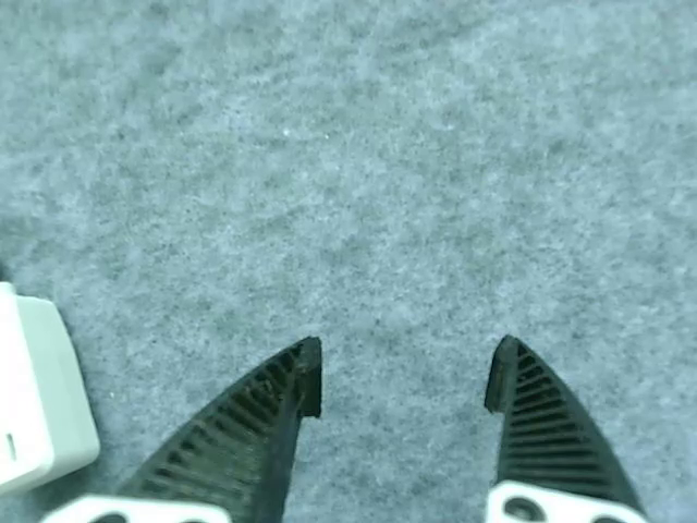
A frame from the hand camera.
Operator: Find the real distance, not the image one, between the spot at pixel <109, 231> and the spot at pixel <63, 111>. I need it in m. Round it. Reply in plain English.
Robot: They're about 0.04 meters apart.
Operator: From this vantage point, how far off is the spot at pixel <63, 111>? I need it in m. Round it. Reply in plain English.
Robot: The depth is 0.15 meters.
Operator: is the spot at pixel <109, 231> closer than 0.06 meters to the camera
Robot: no
